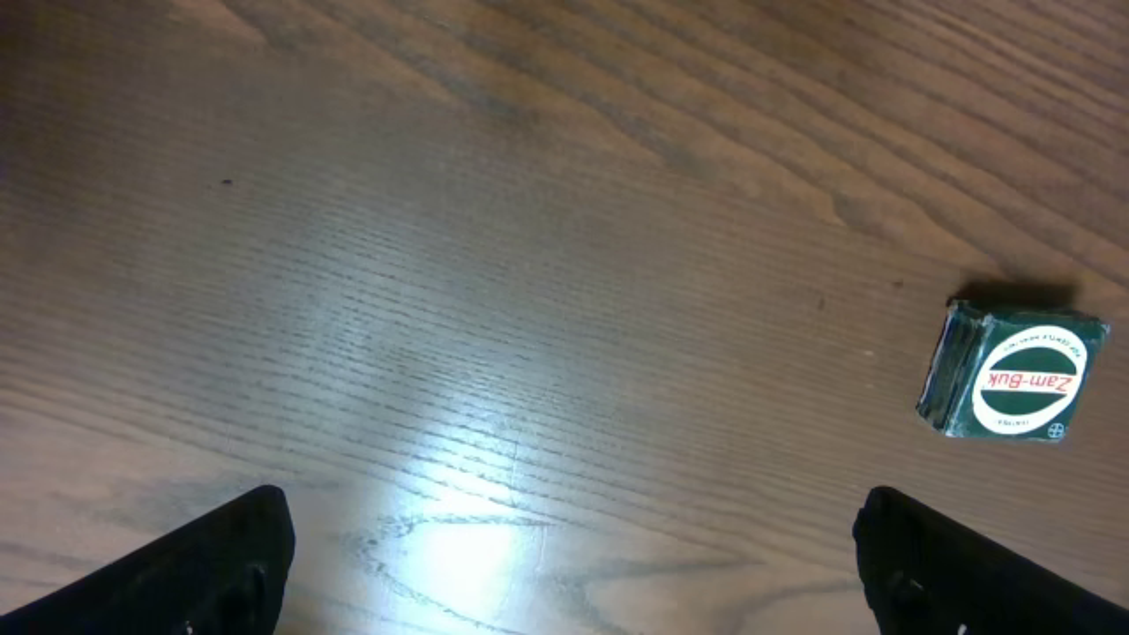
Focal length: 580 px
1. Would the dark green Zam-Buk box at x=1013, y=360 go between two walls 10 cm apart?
Yes.
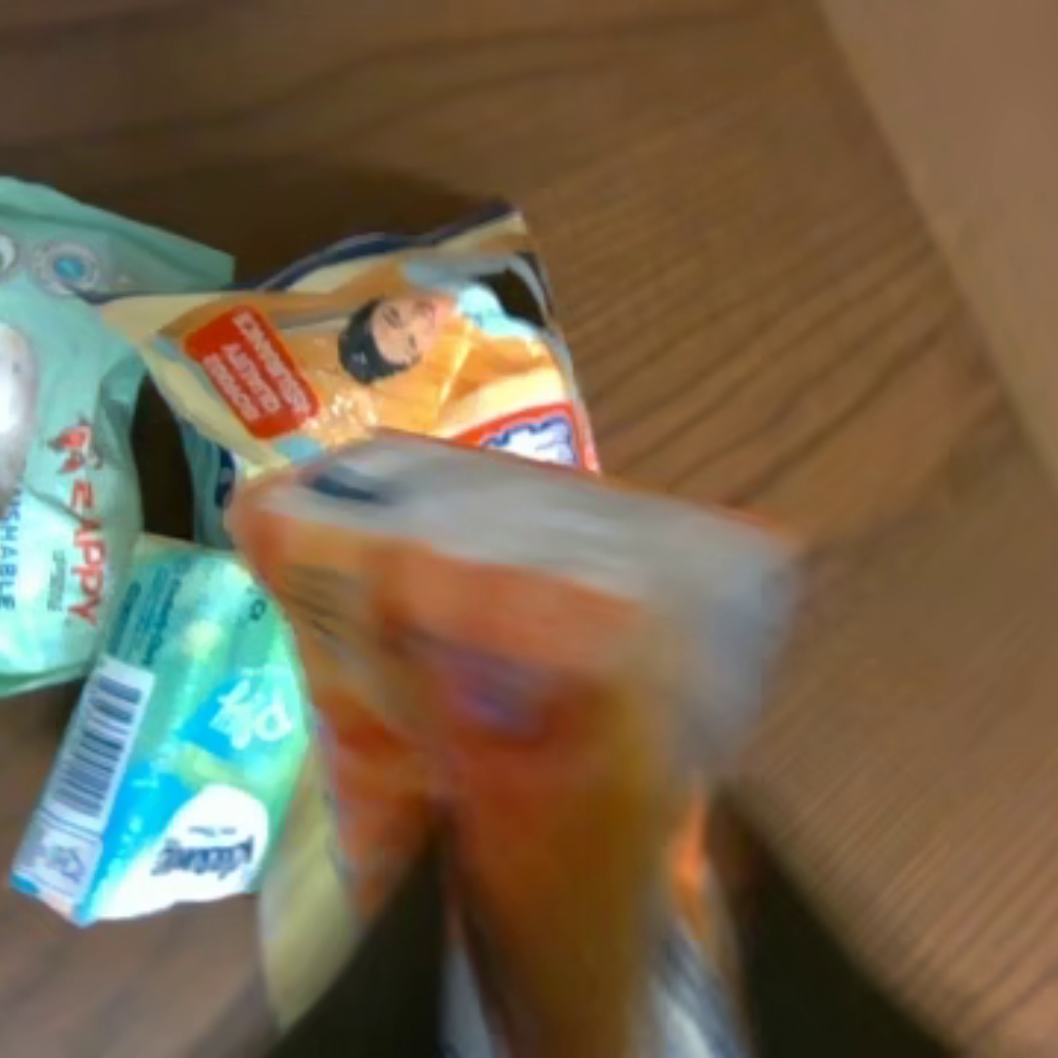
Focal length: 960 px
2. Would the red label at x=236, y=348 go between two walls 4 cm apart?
Yes.
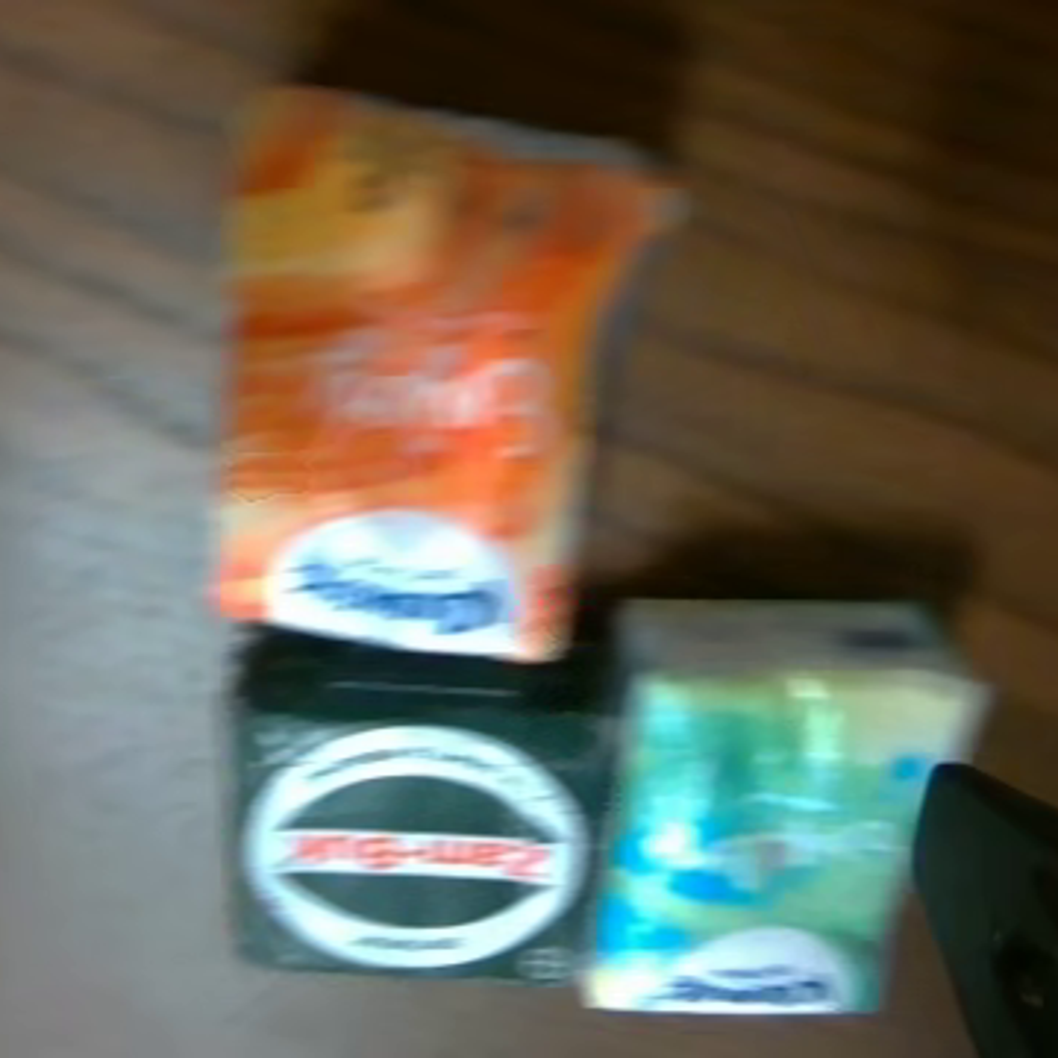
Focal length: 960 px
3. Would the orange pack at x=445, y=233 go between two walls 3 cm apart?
No.
